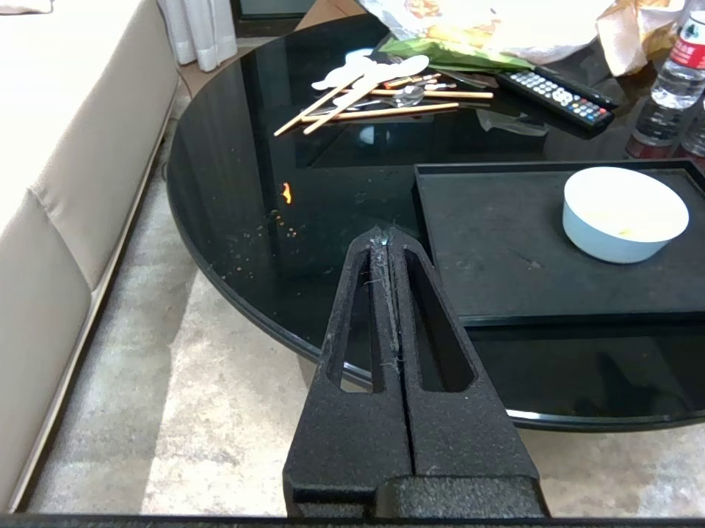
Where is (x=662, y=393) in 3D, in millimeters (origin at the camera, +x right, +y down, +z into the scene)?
(264, 110, 407)

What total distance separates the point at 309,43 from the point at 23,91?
507mm

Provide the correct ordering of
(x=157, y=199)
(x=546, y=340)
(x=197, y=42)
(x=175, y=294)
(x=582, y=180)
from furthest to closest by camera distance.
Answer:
(x=197, y=42), (x=157, y=199), (x=175, y=294), (x=582, y=180), (x=546, y=340)

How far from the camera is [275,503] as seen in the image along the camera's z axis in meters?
0.754

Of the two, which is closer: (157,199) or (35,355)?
(35,355)

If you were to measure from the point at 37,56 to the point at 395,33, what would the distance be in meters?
0.677

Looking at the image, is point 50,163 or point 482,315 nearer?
point 482,315

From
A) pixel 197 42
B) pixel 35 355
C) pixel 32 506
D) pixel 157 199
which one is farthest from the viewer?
pixel 197 42

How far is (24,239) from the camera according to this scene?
2.080ft

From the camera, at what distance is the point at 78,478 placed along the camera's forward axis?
30.10 inches

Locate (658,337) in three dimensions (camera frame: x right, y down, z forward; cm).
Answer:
(28.4, 6.9, 44.6)

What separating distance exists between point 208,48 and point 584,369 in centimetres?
206.5

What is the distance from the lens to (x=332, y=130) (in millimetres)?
707

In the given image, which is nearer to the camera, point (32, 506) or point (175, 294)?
point (32, 506)

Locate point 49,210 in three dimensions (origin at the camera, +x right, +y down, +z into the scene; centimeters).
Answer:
(-44.5, -7.8, 69.7)

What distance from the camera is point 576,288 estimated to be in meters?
0.484

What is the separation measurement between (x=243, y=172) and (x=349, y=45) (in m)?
0.436

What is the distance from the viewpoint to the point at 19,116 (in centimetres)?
74.8

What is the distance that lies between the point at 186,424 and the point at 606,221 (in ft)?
2.372

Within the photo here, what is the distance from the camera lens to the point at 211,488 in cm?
76.2

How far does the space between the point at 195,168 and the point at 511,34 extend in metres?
0.558

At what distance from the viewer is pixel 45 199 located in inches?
27.10

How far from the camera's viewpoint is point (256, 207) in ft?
1.887
